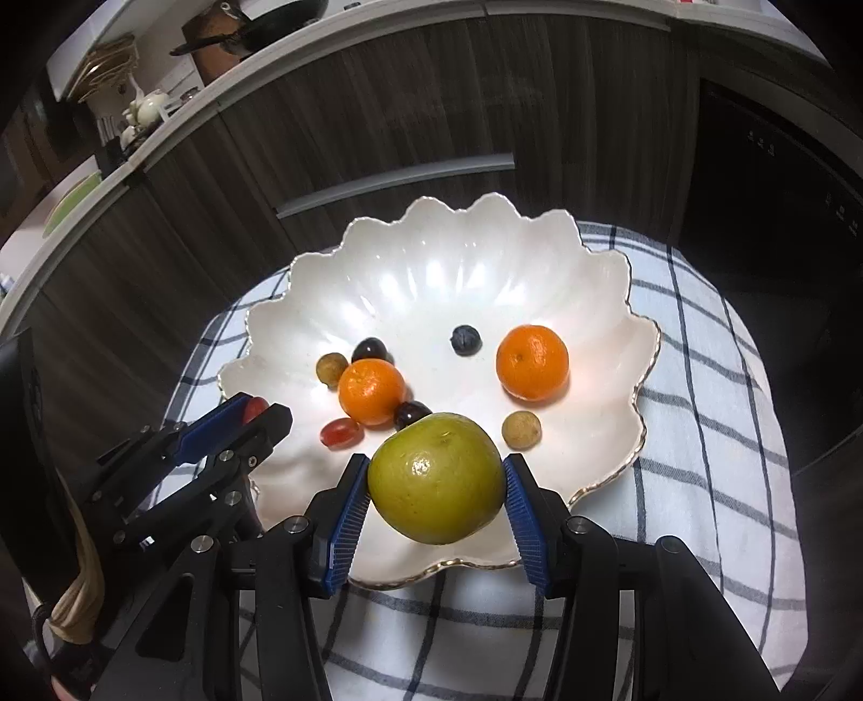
If the dark purple grape at (372, 346) were moved halfway toward the small brown round fruit at (522, 429), would it then be right of the small brown round fruit at (522, 429) in the camera's view?
no
To make the dark purple grape at (372, 346) bump the small brown round fruit at (522, 429) by a sideways shove, should the shove go rightward or leftward, as the camera sees it?
rightward
With view-space z negative in front of the camera, would the small brown round fruit at (522, 429) or the green-yellow fruit at (436, 478) have a z of greater magnitude? Answer the small brown round fruit at (522, 429) or the green-yellow fruit at (436, 478).
the small brown round fruit
If rows were numbered upward starting from the bottom edge, which of the dark purple grape at (372, 346) or the green-yellow fruit at (436, 478) would be in a lower-numbered row?
the green-yellow fruit
